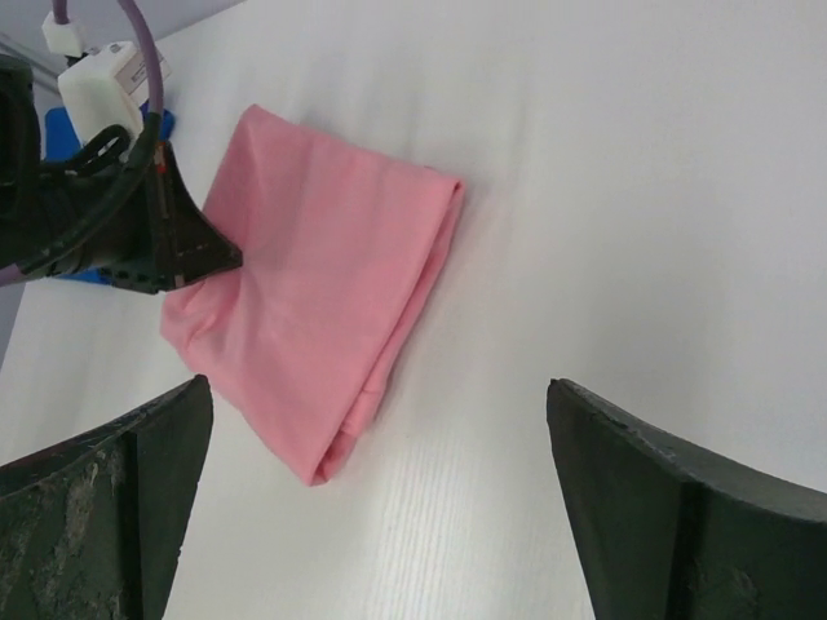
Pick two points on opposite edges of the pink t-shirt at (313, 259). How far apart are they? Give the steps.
Physical size ≈ 21.7 cm
Edge pixels: (247, 421), (359, 149)
Size in the image = √((359 - 247)² + (421 - 149)²) = 294 px
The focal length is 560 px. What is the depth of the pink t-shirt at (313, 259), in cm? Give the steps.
Depth = focal length × physical size / size in the image = 560 × 21.7 / 294 = 41.3 cm
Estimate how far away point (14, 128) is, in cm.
27.2
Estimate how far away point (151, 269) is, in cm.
35.8
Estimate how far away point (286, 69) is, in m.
0.521
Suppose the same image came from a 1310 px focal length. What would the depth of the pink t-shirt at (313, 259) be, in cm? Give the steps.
Depth = focal length × physical size / size in the image = 1310 × 21.7 / 294 = 96.7 cm
